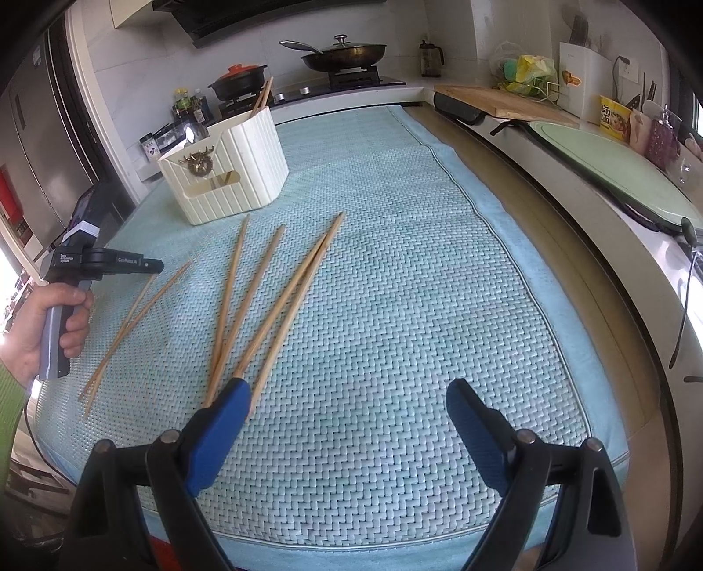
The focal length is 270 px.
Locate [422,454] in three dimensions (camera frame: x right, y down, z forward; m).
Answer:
(0.045, 0.090, 0.140)

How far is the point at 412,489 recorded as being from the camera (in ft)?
0.415

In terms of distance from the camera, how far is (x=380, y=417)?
15.9 centimetres

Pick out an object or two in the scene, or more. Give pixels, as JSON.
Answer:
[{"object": "yellow cup", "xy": [613, 117]}]

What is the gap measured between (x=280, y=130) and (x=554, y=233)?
706mm

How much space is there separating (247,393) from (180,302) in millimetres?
208

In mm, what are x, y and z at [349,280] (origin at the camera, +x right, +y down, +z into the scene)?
(2, -21, 236)

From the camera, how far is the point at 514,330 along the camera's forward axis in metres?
0.175

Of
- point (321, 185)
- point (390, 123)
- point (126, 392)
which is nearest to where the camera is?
point (126, 392)

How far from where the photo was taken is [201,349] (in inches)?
8.52

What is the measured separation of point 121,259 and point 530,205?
1.562ft

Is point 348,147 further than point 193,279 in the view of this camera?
Yes

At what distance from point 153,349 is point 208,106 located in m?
1.395

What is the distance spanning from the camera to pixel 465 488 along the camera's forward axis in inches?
4.72

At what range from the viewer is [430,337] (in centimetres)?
18.9

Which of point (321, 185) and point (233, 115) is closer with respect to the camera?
point (321, 185)

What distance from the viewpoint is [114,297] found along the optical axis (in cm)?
31.0

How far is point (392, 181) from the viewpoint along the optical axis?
0.338 metres
